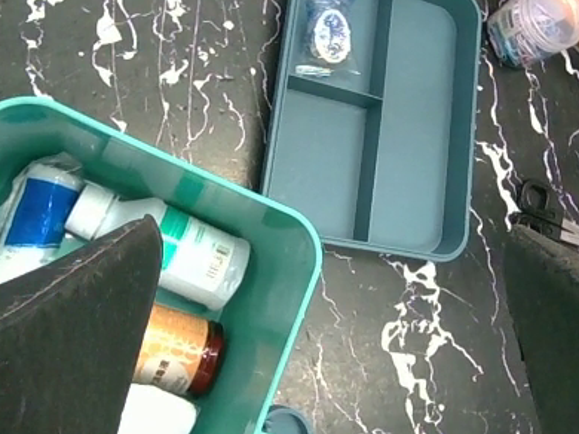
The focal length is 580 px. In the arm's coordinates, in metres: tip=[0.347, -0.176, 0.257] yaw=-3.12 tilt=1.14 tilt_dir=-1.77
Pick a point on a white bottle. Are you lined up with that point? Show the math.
White bottle: at (205, 259)
Going straight down, the gripper lands at: (184, 264)
Gap right in the image ≈ 0.011 m
Gap up in the image ≈ 0.004 m
Image right, in the arm's axes = (cos(yaw), sin(yaw)) = (cos(-3.12), sin(-3.12)) = (-1.000, -0.022)
Image up, in the arm's axes = (-sin(yaw), cos(yaw)) = (0.022, -1.000)
Move = gap right × image right + gap up × image up = 0.011 × (-1.000, -0.022) + 0.004 × (0.022, -1.000) = (-0.011, -0.004) m
New position = tip + move = (0.347, -0.176) + (-0.011, -0.004) = (0.336, -0.180) m
Length of the move = √((-0.011)² + (-0.004)²) = 0.012 m
Lined up (within 0.02 m)? 0.012 < 0.02, so yes
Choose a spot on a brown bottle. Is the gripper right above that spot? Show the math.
Brown bottle: at (183, 345)
Going straight down, the gripper lands at: (184, 264)
Gap right in the image ≈ 0.003 m
Gap up in the image ≈ -0.043 m
Image right, in the arm's axes = (cos(yaw), sin(yaw)) = (cos(-3.12), sin(-3.12)) = (-1.000, -0.022)
Image up, in the arm's axes = (-sin(yaw), cos(yaw)) = (0.022, -1.000)
Move = gap right × image right + gap up × image up = 0.003 × (-1.000, -0.022) + (-0.043) × (0.022, -1.000) = (-0.004, 0.043) m
New position = tip + move = (0.347, -0.176) + (-0.004, 0.043) = (0.343, -0.133) m
Length of the move = √((-0.004)² + 0.043²) = 0.043 m
Lined up (within 0.02 m)? 0.043 ≥ 0.02, so no
